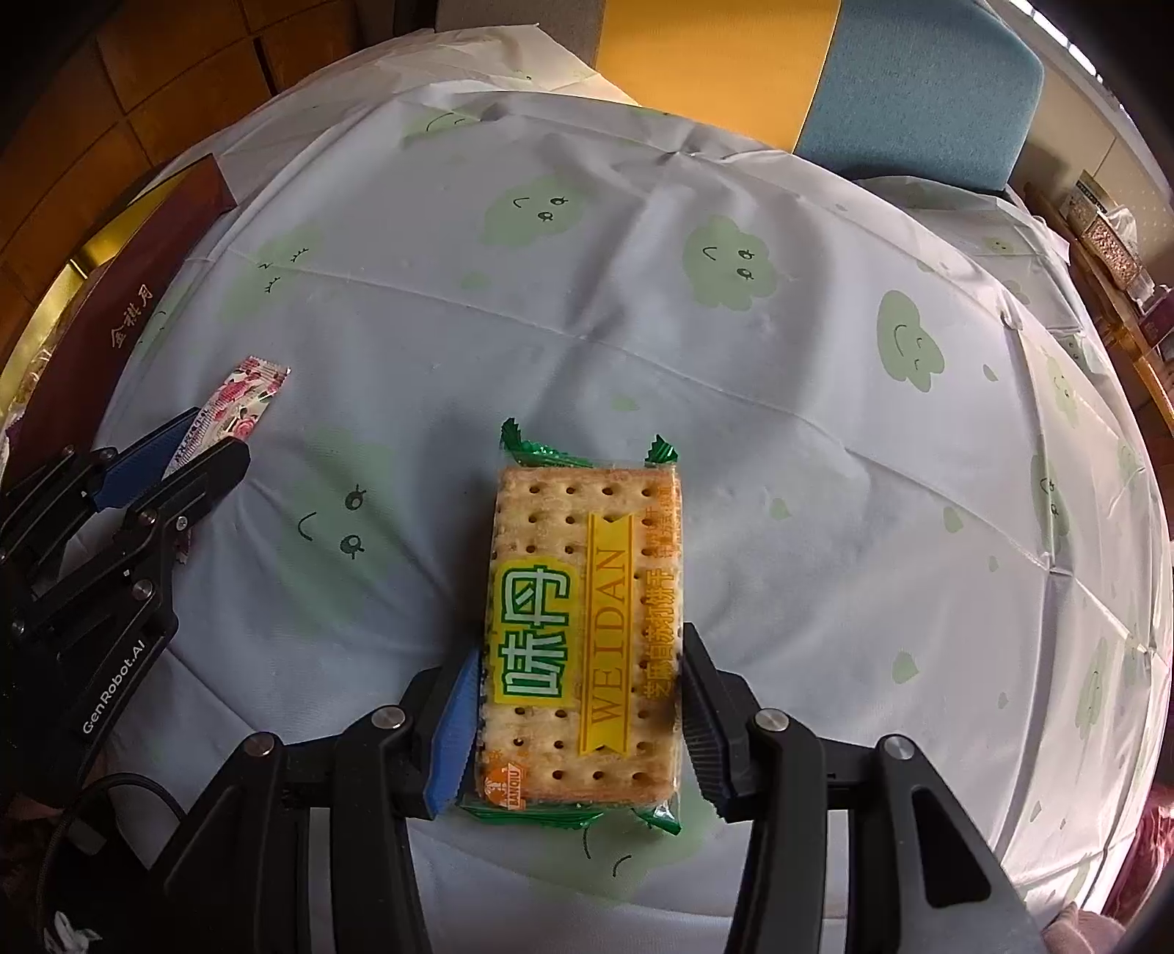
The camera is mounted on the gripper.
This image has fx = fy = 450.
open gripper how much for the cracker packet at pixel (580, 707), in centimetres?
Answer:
Around 4.6 cm
